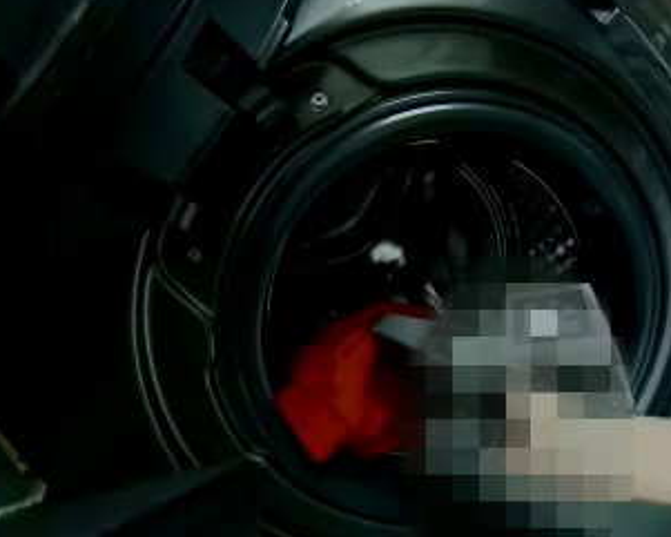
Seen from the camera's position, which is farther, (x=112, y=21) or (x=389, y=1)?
(x=389, y=1)

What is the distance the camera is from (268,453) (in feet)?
0.854

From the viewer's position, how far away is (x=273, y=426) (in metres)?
0.255

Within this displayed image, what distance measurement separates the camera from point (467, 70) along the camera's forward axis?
0.203 m

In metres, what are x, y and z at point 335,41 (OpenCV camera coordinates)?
(0.000, -0.148, 0.198)

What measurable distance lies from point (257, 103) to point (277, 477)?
11.57 inches

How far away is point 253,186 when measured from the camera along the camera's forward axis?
0.225 meters

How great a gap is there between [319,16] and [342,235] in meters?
0.474

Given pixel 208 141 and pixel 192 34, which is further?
pixel 208 141

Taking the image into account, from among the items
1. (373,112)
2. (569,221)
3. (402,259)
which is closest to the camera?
(373,112)

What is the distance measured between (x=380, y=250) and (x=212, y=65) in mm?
574

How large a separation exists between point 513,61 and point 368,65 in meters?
0.100

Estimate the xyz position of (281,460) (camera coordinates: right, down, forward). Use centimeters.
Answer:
(-4.6, 16.6, 26.2)

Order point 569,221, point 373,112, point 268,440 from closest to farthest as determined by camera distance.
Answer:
point 373,112, point 268,440, point 569,221

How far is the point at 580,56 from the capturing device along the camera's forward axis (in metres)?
0.189

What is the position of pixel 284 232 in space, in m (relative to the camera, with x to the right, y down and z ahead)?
(-0.035, -0.025, 0.229)

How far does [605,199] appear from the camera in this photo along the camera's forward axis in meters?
0.219

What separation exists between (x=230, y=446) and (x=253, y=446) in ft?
0.063

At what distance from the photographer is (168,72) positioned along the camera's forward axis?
135 millimetres

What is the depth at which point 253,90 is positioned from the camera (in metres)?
0.175

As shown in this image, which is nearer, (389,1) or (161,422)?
(389,1)

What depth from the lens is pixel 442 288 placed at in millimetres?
662

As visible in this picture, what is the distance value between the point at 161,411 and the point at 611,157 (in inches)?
16.03
